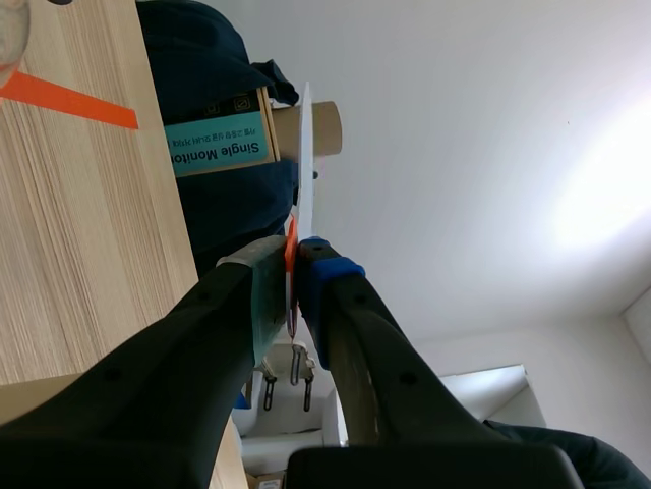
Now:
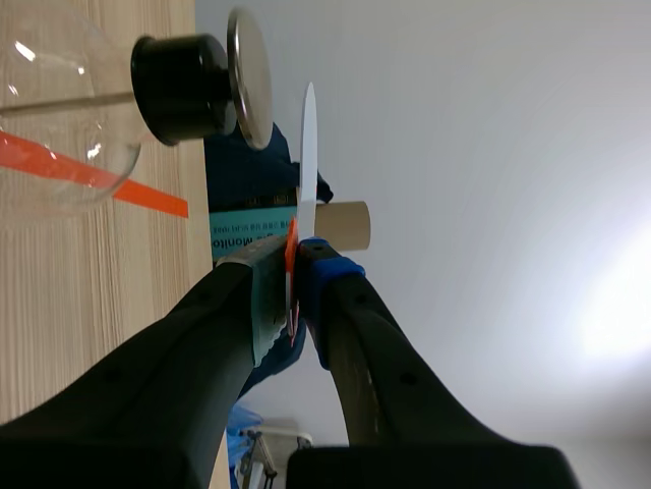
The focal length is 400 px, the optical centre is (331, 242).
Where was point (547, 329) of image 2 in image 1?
[525, 224]
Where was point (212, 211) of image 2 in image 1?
[167, 123]
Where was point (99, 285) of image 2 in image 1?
[40, 204]
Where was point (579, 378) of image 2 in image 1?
[554, 268]
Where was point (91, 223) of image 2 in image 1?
[14, 135]
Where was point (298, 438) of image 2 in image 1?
[293, 346]
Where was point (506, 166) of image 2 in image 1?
[483, 55]
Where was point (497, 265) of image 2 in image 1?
[476, 164]
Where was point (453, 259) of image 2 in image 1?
[431, 161]
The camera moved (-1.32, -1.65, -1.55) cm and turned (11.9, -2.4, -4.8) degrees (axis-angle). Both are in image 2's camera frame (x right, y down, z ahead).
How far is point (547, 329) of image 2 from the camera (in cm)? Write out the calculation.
Same point in image 1: (525, 224)
Lens distortion: small
Corrected for the turn = (525, 224) rotated by (-11.9, 2.4, 4.8) degrees = (547, 326)
Disparity in y = 326 - 329 = -3 px, too small to triangulate
Depth by eye ~ 146.2 cm
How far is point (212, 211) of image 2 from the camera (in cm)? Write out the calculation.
Same point in image 1: (167, 123)
Lens distortion: small
Corrected for the turn = (167, 123) rotated by (-11.9, 2.4, 4.8) degrees = (199, 199)
Disparity in x = 199 - 212 = -13 px
Pixels from centre = 199 - 331 = -132 px
Depth = (focal length * move right - pixels from centre * move ahead) / disparity = (400 * (-1.32) - (-132) * (-1.55)) / (-13) = (-528 - 204.6) / (-13) = -732.6 / (-13) = 56.4 cm
